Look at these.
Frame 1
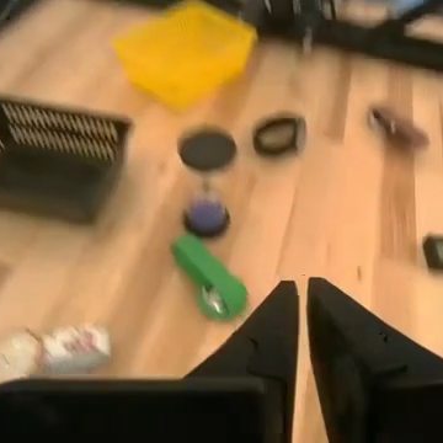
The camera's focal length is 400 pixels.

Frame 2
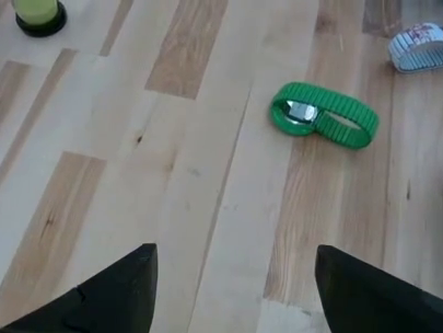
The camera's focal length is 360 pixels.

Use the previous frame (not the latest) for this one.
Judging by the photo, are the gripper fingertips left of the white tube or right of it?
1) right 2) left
1

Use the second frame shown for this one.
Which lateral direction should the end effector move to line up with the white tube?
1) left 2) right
2

